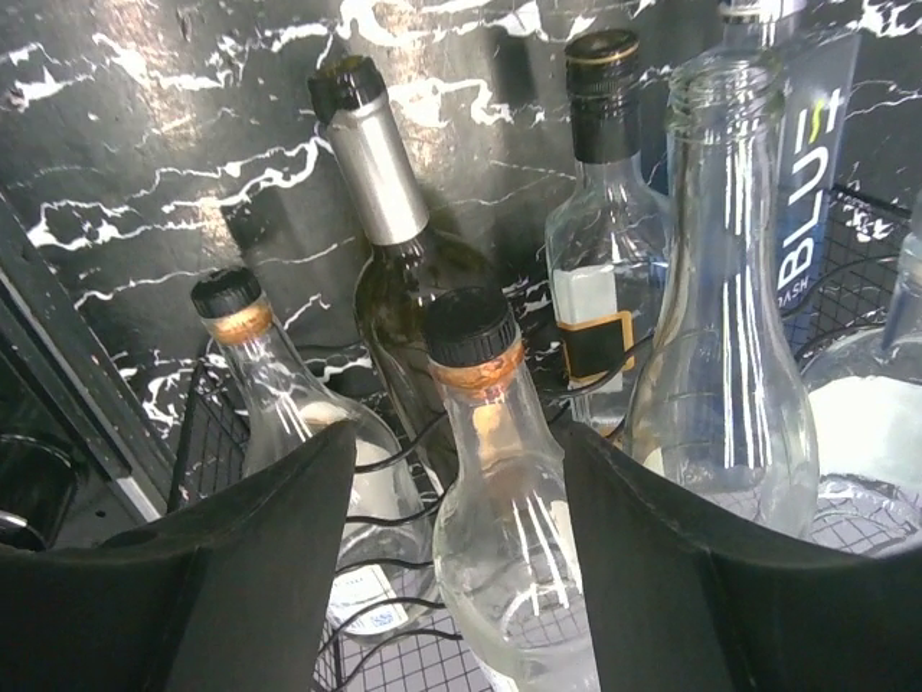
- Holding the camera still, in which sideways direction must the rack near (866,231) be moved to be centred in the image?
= left
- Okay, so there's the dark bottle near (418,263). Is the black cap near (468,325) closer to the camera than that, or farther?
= closer
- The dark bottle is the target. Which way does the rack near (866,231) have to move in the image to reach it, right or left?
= left
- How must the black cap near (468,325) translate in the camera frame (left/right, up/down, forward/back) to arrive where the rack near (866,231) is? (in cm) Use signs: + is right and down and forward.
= (28.3, -7.7, 22.9)
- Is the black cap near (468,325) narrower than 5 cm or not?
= Yes.
